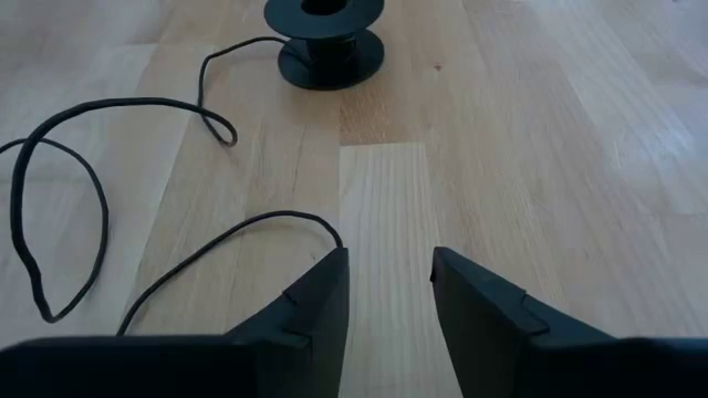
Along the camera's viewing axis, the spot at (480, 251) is 15.3 centimetres out.
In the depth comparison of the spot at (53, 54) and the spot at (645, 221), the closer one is the spot at (645, 221).
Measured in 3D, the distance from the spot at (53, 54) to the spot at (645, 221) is 37.3 centimetres.
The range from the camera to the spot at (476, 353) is 7.6 centimetres.
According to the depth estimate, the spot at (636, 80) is 20.4 centimetres from the camera.
